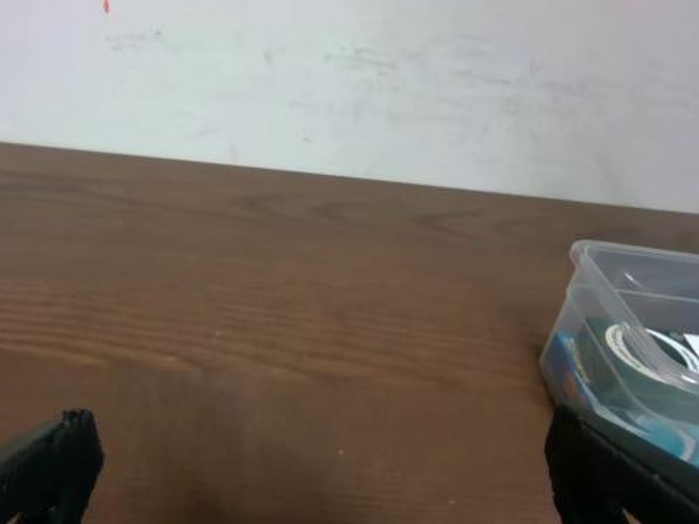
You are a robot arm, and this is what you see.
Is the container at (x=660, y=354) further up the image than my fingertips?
yes

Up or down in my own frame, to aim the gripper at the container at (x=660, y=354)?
down

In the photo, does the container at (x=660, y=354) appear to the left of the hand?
no

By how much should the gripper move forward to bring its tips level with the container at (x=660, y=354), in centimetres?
12.3

